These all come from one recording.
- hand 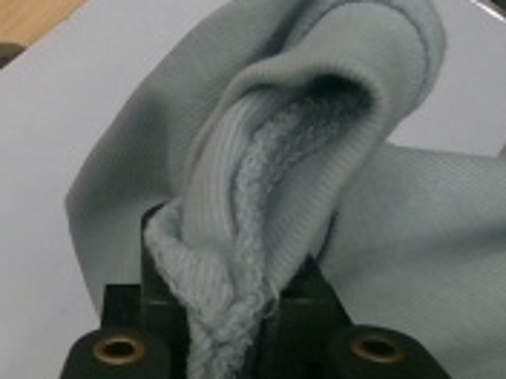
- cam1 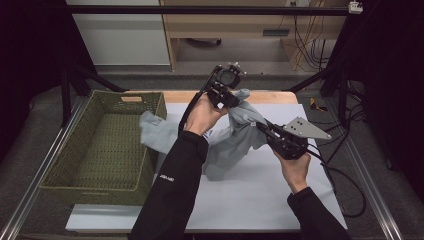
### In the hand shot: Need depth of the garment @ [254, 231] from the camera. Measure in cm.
8.8cm

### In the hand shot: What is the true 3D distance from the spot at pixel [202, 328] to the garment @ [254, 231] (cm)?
1.5cm

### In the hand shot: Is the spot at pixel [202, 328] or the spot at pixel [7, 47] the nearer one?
The spot at pixel [202, 328]

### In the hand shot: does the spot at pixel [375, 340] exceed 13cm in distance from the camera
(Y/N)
N

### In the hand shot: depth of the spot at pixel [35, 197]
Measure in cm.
35.9cm

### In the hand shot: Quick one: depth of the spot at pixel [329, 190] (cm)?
9.1cm

